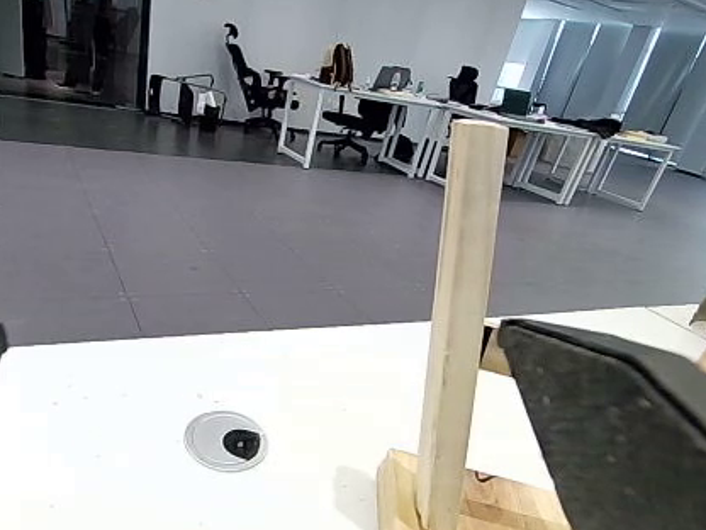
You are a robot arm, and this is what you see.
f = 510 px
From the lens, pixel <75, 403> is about 34.1 cm away.
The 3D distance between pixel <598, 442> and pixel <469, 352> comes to 18.6 cm.
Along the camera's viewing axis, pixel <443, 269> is 24.8 cm out.
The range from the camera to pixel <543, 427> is 8.7 cm.
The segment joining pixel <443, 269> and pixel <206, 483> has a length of 19.8 cm.
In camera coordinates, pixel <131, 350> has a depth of 41.9 cm.
